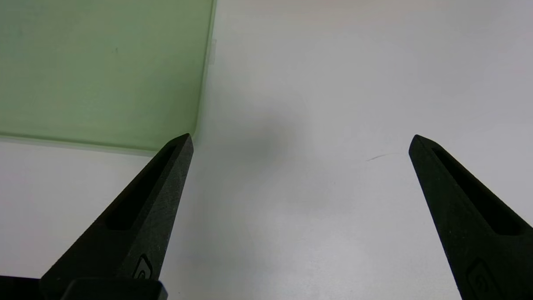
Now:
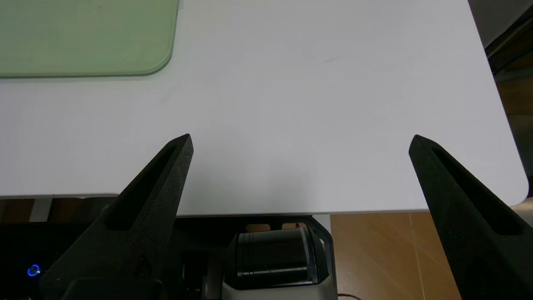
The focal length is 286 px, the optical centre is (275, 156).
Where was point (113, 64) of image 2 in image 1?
[132, 131]
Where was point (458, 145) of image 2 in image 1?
hidden
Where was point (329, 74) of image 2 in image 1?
[370, 171]
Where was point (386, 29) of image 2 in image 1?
[441, 118]
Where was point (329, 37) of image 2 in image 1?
[376, 122]
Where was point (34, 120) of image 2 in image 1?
[48, 191]
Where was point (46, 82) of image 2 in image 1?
[59, 146]
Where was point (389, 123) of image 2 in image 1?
[423, 237]
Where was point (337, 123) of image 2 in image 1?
[369, 231]
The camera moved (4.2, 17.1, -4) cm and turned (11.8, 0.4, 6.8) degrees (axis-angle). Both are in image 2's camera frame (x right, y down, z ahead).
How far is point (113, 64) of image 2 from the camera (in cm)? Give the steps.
In image 1: (132, 131)
Lens distortion: small
Corrected for the turn = (132, 131) rotated by (-11.8, -0.4, -6.8) degrees = (130, 208)
Shift in y = 208 - 64 = 144 px
Pixels from centre = 208 - 156 = 52 px
Depth = (focal length · move down - pixels from centre · move ahead) / shift = (286 · 17.1 - 52 · (-4)) / 144 = (4890.6 - (-208)) / 144 = 5098.6 / 144 = 35.4 cm
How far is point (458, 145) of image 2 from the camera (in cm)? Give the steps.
In image 1: hidden, so can't triangulate
Estimated depth ≈ 32.4 cm
